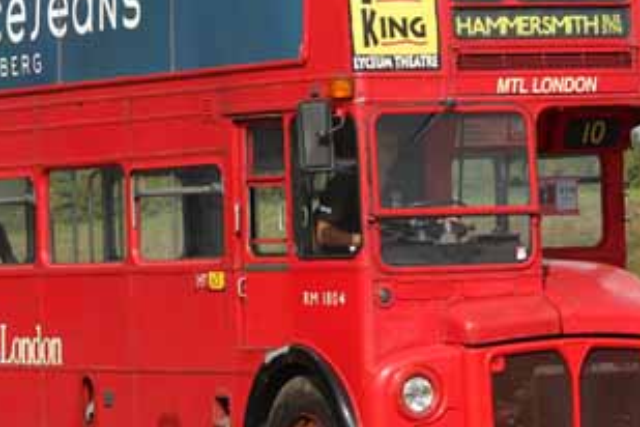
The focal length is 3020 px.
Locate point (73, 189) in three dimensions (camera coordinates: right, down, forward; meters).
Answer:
(-1.73, -0.17, 21.12)

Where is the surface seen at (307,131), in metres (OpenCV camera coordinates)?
(-0.07, -0.48, 17.76)

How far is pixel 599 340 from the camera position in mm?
17857

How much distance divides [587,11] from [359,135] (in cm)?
168

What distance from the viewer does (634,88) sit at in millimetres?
18524

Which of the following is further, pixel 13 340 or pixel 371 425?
pixel 13 340

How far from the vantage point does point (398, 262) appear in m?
17.9

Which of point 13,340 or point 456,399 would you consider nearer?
point 456,399

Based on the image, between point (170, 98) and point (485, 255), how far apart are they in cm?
275

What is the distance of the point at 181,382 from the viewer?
19.9 metres

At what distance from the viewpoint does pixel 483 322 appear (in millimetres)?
17649

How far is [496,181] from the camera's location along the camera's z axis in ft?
59.8

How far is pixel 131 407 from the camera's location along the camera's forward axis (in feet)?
67.4

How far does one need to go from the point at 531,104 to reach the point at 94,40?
3.67m

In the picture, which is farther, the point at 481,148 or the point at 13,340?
the point at 13,340

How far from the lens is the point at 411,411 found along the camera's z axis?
1746cm

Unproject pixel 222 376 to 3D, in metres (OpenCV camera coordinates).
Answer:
(-0.63, 1.04, 19.42)

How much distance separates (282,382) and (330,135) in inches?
72.8

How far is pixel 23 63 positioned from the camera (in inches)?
845

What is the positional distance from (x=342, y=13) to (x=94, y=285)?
393cm

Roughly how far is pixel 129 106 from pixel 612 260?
3.39 metres
